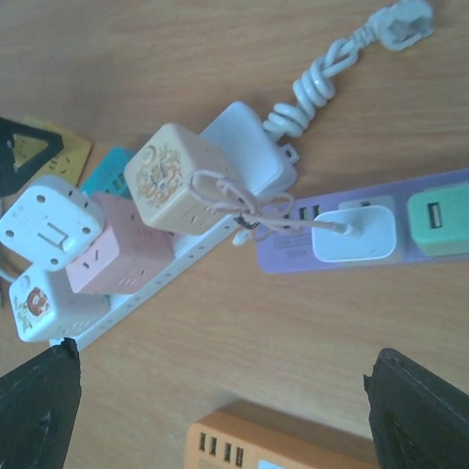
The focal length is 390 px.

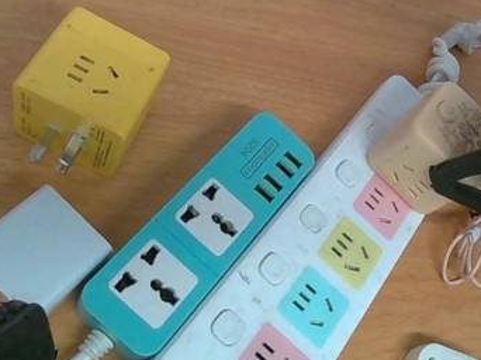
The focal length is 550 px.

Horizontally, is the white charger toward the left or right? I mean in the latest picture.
left
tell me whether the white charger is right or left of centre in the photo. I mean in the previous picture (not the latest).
left
